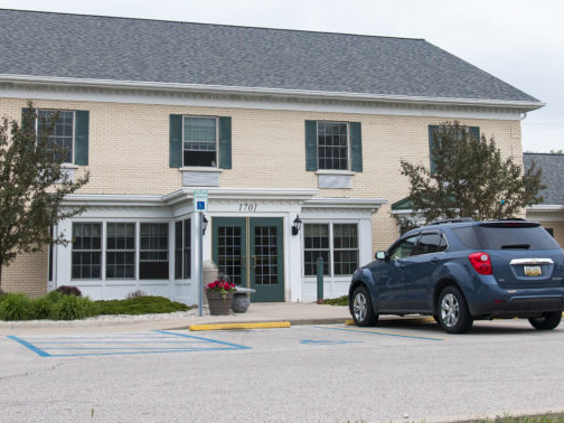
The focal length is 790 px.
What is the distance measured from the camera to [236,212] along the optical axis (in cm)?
2144

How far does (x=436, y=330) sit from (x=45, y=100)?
1455 cm

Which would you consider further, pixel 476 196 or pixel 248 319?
pixel 476 196

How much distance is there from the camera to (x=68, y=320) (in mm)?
16191

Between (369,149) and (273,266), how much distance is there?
5.93 meters

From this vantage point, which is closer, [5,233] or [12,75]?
[5,233]

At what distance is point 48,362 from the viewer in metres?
9.38

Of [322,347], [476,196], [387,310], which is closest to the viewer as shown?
[322,347]

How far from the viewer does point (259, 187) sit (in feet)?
79.6

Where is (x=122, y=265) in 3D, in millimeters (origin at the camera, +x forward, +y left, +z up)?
(22402, 4556, -1548)

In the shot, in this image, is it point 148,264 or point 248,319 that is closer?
point 248,319

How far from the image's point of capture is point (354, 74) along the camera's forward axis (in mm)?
26706

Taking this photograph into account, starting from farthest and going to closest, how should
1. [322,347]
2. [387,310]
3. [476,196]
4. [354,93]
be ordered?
1. [354,93]
2. [476,196]
3. [387,310]
4. [322,347]

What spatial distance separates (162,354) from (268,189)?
1145cm

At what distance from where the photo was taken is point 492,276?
11836 millimetres

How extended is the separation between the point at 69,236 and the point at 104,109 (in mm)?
4213

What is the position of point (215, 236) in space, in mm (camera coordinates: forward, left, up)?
(21347, 1812, -682)

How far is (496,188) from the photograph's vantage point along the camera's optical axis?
68.6ft

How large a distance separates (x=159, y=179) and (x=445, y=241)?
1268 centimetres

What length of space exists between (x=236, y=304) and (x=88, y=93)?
30.1 ft

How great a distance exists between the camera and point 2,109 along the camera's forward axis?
74.0 feet

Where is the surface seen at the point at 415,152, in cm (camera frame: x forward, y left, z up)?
(2596, -441, 194)

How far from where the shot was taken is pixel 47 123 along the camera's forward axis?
19259mm
